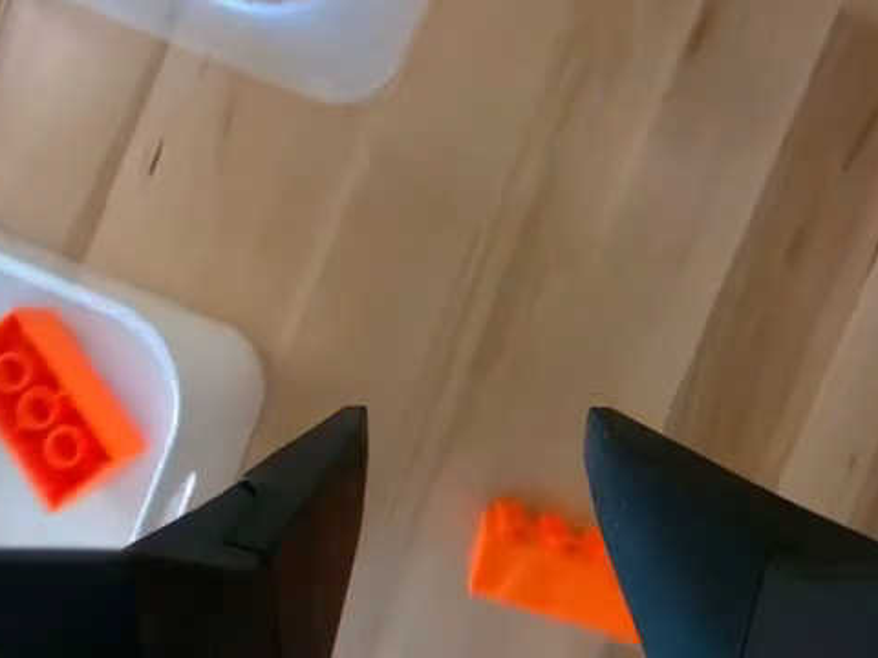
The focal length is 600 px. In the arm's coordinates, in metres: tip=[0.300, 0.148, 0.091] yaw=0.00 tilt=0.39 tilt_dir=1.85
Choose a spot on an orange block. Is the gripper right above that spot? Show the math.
Orange block: pixel (547, 556)
Going straight down, the gripper lands at: (494, 396)
Gap right in the image ~ 0.017 m
Gap up in the image ~ -0.046 m
Image right, in the arm's axes = (cos(yaw), sin(yaw)) = (cos(0.00), sin(0.00)) = (1.000, 0.000)
Image up, in the arm's axes = (-sin(yaw), cos(yaw)) = (0.000, 1.000)
Move = gap right * image right + gap up * image up = 0.017 * (1.000, 0.000) + (-0.046) * (0.000, 1.000) = (0.017, -0.046) m
Target = tip + move = (0.300, 0.148) + (0.017, -0.046) = (0.317, 0.102) m
Length of the move = sqrt(0.017**2 + (-0.046)**2) = 0.049 m
Lined up (within 0.02 m)? 0.049 >= 0.02, so no
